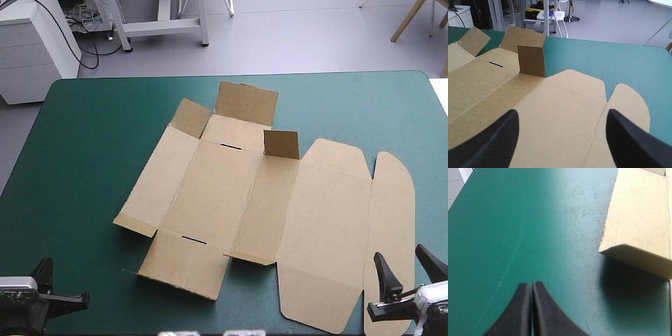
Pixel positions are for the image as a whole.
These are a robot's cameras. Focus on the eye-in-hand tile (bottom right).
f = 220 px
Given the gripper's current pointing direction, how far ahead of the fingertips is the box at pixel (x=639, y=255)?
roughly 15.4 centimeters

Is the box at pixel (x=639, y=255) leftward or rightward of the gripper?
right

